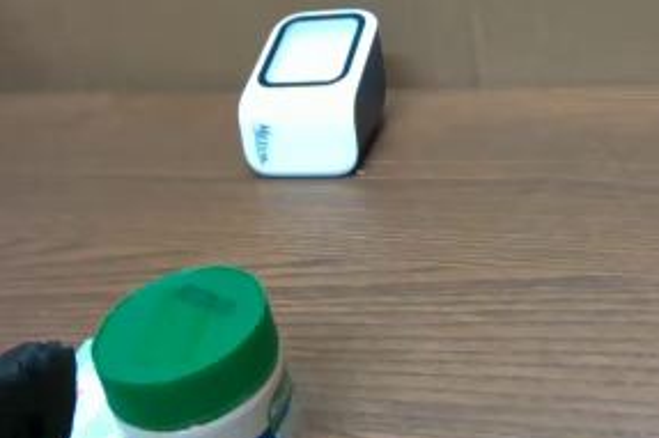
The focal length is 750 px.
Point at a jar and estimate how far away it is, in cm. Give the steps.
Position in the image: (187, 347)
Edge pixels: (123, 428), (286, 373)
Apparent size = sqrt((286 - 123)^2 + (428 - 373)^2) = 172 px
True size ≈ 5.9 cm
Distance = focal length * true size / apparent size = 750 * 5.9 / 172 = 25.7 cm
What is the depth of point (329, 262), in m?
0.45
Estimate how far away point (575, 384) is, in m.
0.33
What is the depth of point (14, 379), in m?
0.08
